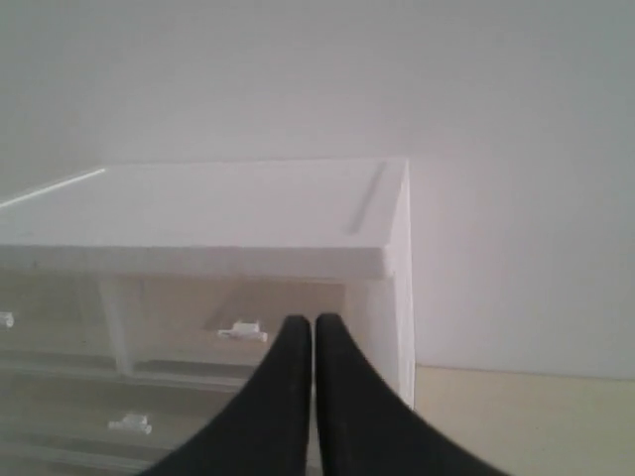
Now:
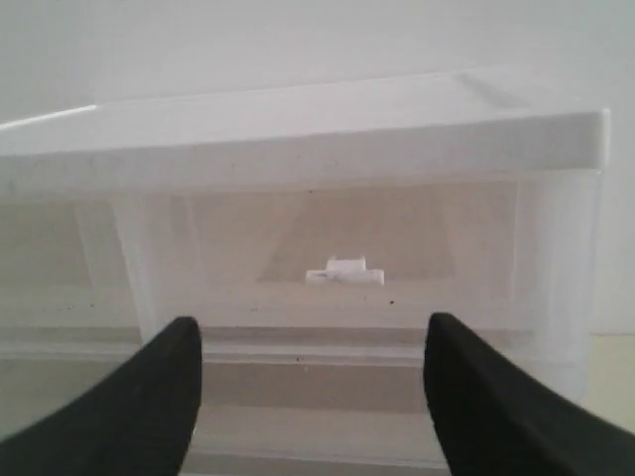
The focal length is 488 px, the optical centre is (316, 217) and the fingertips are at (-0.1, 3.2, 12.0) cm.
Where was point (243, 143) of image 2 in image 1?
[179, 249]
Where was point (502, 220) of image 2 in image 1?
[341, 304]
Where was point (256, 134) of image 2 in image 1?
[190, 241]
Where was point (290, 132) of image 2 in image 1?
[210, 243]
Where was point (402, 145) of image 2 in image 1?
[274, 258]
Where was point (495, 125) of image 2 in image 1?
[326, 251]
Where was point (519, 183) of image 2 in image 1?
[346, 284]
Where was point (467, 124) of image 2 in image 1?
[311, 249]
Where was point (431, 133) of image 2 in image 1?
[291, 252]
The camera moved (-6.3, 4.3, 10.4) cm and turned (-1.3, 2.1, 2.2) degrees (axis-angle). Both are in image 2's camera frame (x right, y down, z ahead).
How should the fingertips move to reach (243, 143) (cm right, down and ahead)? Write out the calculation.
Match in image 1: (179, 249)
Lens distortion: small
Without the rotation = (179, 249) rotated by (1.3, -2.1, -2.2) degrees = (161, 244)
Parallax in y = 244 - 143 = 101 px
Pixels from centre = 244 - 217 = 27 px
Depth = (focal length × move down - pixels from centre × move ahead) / parallax = (488 × 4.3 - 27 × 10.4) / 101 = (2098.4 - 280.8) / 101 = 1817.6 / 101 = 18.0 cm
Right of the camera = (x - centre x) × depth / focal length = (243 - 316) × 18.0 / 488 = -2.7 cm
Down from the camera = (y - centre y) × depth / focal length = (143 - 217) × 18.0 / 488 = -2.7 cm
Offset = (right, down, depth) - fingertips = (-2.7, -2.7, 18.0) - (-0.1, 3.2, 12.0) = (-2.6, -5.9, 6.0) cm
Between the fingers? no
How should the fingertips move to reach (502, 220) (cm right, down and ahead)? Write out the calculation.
Match in image 1: (341, 304)
Lens distortion: small
Without the rotation = (341, 304) rotated by (1.3, -2.1, -2.2) degrees = (326, 292)
Parallax in x = 326 - 502 = -176 px
Pixels from centre = 326 - 316 = 10 px
Depth = (focal length × move right - pixels from centre × move ahead) / parallax = (488 × (-6.3) - 10 × 10.4) / (-176) = (-3074.4 - 104) / (-176) = -3178.4 / (-176) = 18.1 cm
Right of the camera = (x - centre x) × depth / focal length = (502 - 316) × 18.1 / 488 = 6.9 cm
Down from the camera = (y - centre y) × depth / focal length = (220 - 217) × 18.1 / 488 = 0.1 cm
Offset = (right, down, depth) - fingertips = (6.9, 0.1, 18.1) - (-0.1, 3.2, 12.0) = (7.0, -3.1, 6.1) cm
Between the fingers? no
